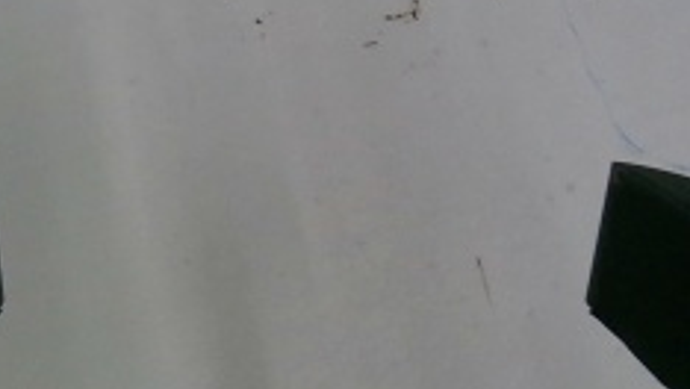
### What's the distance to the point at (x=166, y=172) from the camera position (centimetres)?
21

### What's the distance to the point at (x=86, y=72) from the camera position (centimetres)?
21

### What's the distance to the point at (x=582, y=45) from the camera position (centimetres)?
25

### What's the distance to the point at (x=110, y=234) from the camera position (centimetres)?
21

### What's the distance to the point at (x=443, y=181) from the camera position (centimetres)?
23

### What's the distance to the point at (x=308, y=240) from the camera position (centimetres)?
22

